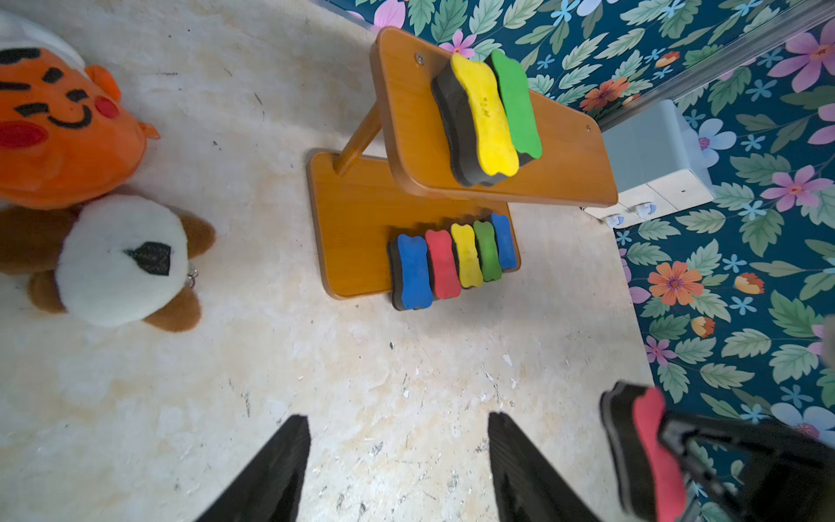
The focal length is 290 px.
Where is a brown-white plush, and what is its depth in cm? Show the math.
Location: (105, 254)
Endpoints: (99, 324), (109, 195)
Span in pixels = sqrt((109 - 99)^2 + (324 - 195)^2) = 129 px
Physical span ≈ 7.2 cm
Depth = focal length * physical span / span in pixels = 290 * 7.2 / 129 = 16.2 cm
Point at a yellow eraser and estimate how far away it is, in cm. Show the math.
Location: (474, 73)
Endpoints: (470, 60), (503, 174)
Span in pixels = sqrt((503 - 470)^2 + (174 - 60)^2) = 119 px
Physical span ≈ 6.8 cm
Depth = focal length * physical span / span in pixels = 290 * 6.8 / 119 = 16.6 cm
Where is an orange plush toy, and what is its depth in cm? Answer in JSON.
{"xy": [71, 138], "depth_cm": 15.3}
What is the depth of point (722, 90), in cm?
57.5
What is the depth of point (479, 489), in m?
0.313
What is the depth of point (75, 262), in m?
0.158
